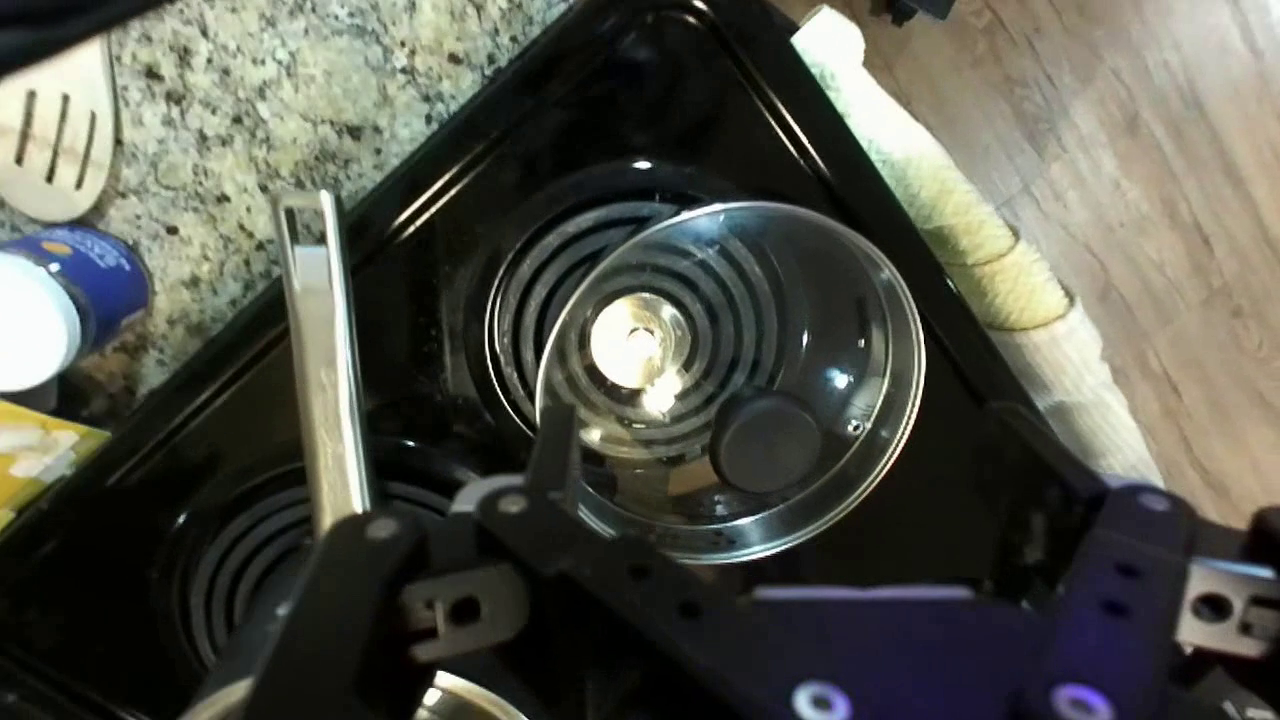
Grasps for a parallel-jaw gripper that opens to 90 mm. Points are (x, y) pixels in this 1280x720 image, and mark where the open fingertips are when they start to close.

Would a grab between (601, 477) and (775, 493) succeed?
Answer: No

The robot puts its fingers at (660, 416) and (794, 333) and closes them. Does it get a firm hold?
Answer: No

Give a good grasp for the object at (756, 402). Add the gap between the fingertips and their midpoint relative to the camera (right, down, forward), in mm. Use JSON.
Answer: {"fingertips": [[684, 454], [818, 380]], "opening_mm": 75, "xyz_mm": [52, 27, 358]}

